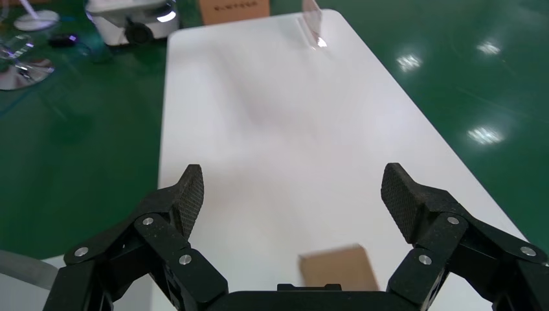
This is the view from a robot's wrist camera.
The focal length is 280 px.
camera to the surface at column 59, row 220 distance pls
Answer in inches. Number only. 51.8
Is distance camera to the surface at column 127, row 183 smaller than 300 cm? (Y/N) Y.
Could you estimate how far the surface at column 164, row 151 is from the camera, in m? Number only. 0.627
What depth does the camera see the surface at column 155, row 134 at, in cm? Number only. 157.0
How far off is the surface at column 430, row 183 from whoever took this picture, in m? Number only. 0.507
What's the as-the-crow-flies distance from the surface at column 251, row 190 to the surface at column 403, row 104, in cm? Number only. 38.9
